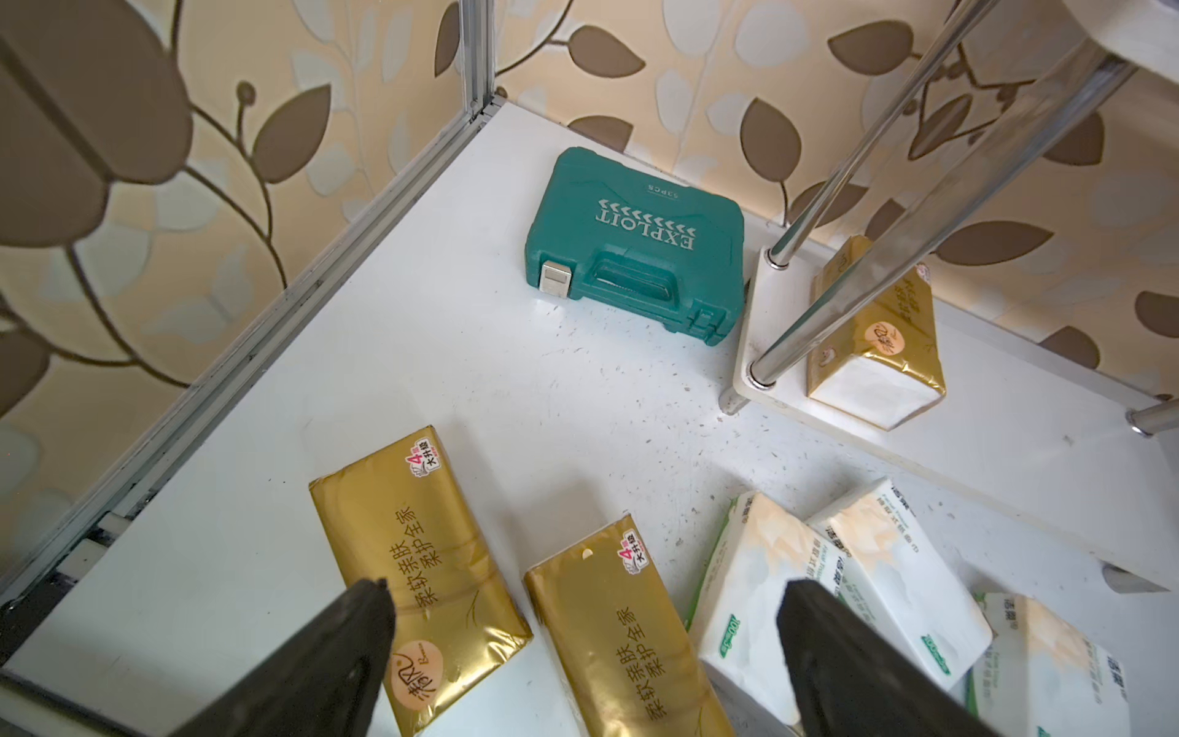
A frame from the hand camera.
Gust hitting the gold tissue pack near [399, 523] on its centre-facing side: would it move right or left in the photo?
Left.
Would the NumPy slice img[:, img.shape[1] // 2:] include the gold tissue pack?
No.
